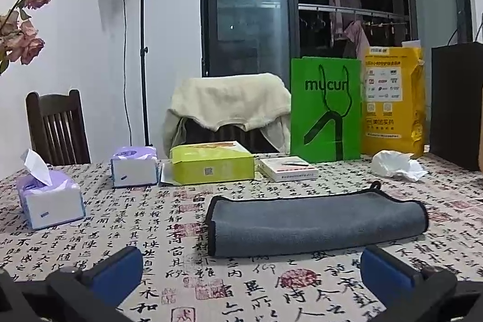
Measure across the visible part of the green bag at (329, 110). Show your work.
Real size ≈ 18.8 cm
Endpoints: (291, 110), (361, 110)
Size in the image = 361 − 291 = 70 px
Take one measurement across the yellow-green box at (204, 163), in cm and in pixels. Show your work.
Real size ≈ 17.3 cm
Endpoints: (172, 166), (254, 159)
Size in the image = √((254 − 172)² + (166 − 159)²) = 82 px
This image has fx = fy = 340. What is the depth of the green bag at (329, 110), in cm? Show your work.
Depth = focal length × real size ÷ size in the image = 340 × 18.8 ÷ 70 = 91.3 cm
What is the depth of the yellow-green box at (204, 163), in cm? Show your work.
Depth = focal length × real size ÷ size in the image = 340 × 17.3 ÷ 82 = 71.7 cm
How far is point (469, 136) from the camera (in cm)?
74.7
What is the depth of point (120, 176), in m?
0.682
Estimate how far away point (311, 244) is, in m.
0.399
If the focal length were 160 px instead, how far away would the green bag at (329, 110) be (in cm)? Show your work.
Depth = focal length × real size ÷ size in the image = 160 × 18.8 ÷ 70 = 43.0 cm
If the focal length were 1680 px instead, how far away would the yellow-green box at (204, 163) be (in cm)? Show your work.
Depth = focal length × real size ÷ size in the image = 1680 × 17.3 ÷ 82 = 354.4 cm
